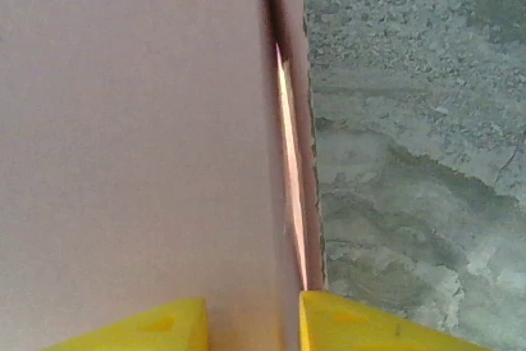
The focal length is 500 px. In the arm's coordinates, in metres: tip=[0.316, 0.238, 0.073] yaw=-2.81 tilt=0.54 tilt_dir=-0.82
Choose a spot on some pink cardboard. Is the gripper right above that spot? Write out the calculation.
Pink cardboard: at (55, 117)
Spot straight below the gripper: (260, 311)
Offset right in the picture ≈ -0.046 m
Offset up in the picture ≈ 0.040 m
Picture right, in the arm's axes = (cos(yaw), sin(yaw)) = (cos(-2.81), sin(-2.81)) = (-0.946, -0.326)
Picture up, in the arm's axes = (-sin(yaw), cos(yaw)) = (0.326, -0.946)
Move = offset right × picture right + offset up × picture up = -0.046 × (-0.946, -0.326) + 0.040 × (0.326, -0.946) = (0.057, -0.023) m
Target = tip + move = (0.316, 0.238) + (0.057, -0.023) = (0.373, 0.215) m
Distance to move = √(0.057² + (-0.023)²) = 0.061 m
Lined up (within 0.02 m)? 0.061 ≥ 0.02, so no
